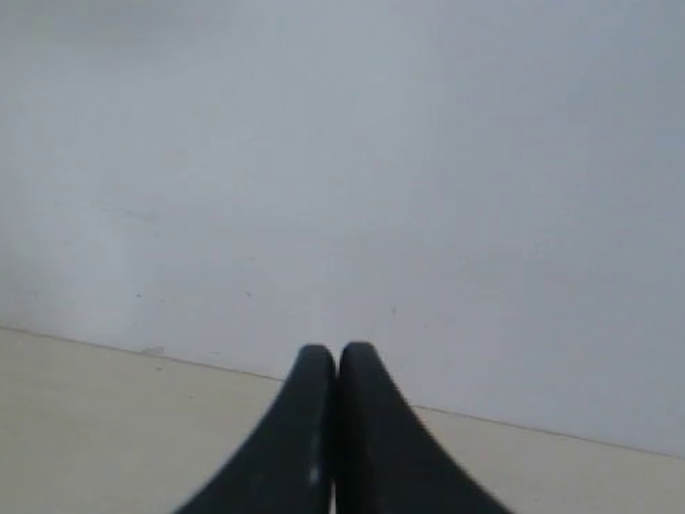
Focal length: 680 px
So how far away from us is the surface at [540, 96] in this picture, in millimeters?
I'd say 472 millimeters.
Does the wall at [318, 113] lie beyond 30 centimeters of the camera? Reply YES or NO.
YES
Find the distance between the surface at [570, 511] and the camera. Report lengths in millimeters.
576 millimeters, roughly.
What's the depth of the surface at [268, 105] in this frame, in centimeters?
50.2 centimeters.
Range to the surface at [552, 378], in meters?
It's about 0.605 meters away.
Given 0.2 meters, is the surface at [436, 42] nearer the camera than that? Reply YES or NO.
NO
